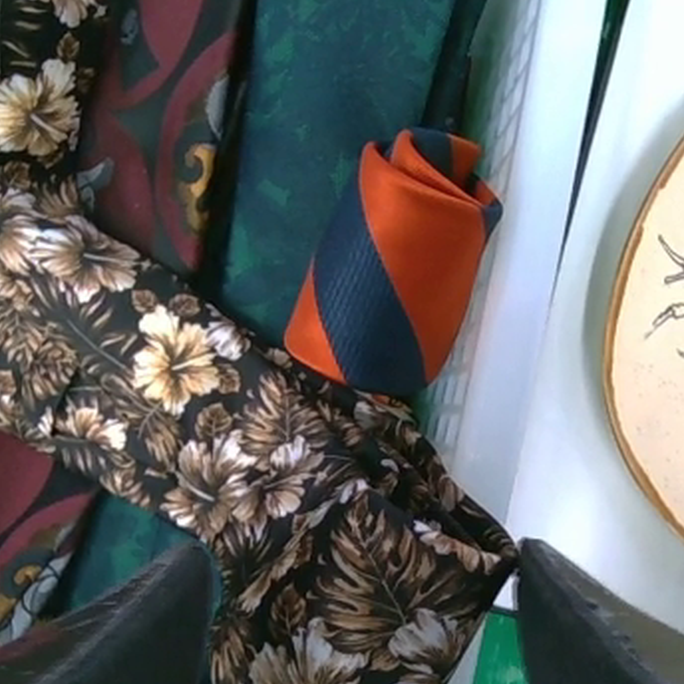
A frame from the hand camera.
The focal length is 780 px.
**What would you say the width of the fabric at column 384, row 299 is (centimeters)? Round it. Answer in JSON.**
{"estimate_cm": 3}

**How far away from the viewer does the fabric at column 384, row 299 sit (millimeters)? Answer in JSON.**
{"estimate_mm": 161}

